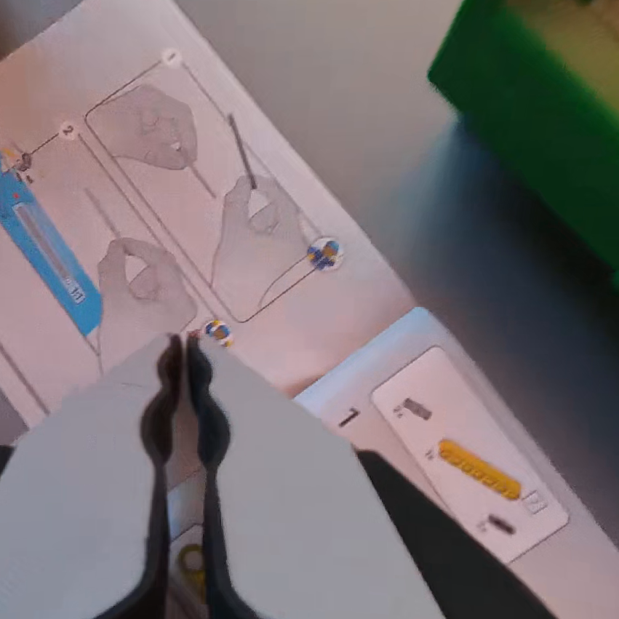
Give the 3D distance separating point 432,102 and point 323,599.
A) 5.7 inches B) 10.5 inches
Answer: A
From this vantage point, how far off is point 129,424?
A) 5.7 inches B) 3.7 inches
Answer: B
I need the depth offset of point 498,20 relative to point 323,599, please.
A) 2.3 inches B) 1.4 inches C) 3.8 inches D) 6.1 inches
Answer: A
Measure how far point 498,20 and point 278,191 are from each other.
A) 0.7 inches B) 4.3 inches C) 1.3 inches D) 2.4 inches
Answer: D
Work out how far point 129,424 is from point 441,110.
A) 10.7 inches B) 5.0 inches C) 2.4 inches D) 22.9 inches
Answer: B
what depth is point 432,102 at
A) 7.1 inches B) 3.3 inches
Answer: A
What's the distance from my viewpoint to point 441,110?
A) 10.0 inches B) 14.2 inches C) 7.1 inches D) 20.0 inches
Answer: C
